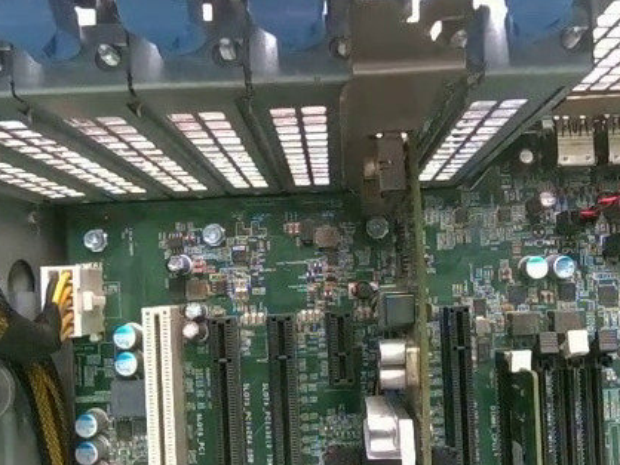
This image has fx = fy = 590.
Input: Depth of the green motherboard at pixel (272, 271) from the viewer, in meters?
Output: Depth: 0.210 m.
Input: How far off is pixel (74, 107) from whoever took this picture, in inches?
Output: 4.5 in, roughly.
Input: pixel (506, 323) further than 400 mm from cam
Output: no
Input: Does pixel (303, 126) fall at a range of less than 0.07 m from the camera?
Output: no
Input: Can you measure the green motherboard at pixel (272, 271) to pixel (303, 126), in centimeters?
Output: Roughly 8.8 cm.
